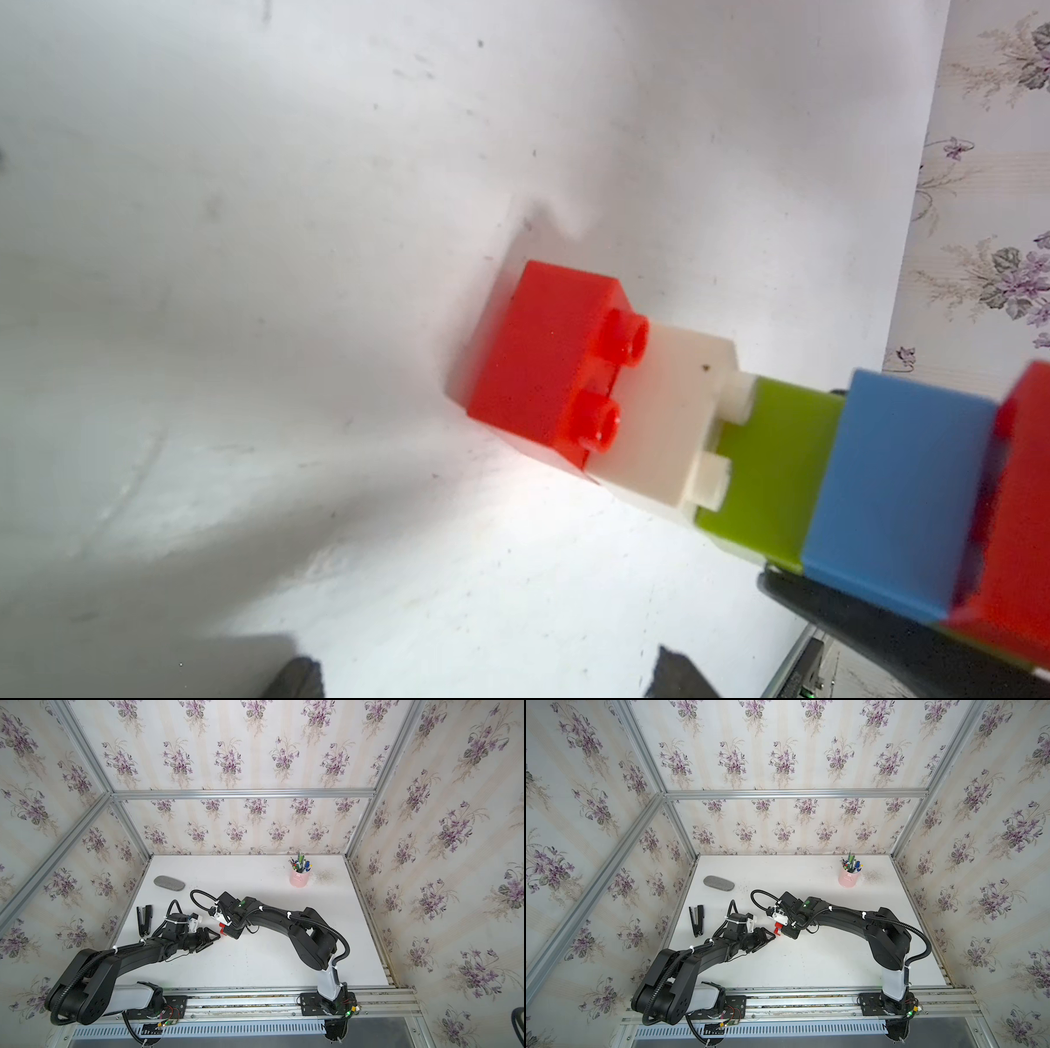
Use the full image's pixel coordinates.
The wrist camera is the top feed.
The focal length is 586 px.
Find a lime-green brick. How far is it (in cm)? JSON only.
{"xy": [771, 460], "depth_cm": 10.3}
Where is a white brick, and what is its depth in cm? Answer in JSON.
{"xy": [662, 416], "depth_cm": 10.6}
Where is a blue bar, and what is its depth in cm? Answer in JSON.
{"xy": [903, 490], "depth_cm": 8.9}
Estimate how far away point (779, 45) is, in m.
0.206
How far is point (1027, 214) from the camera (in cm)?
60.7
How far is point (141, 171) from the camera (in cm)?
6.2
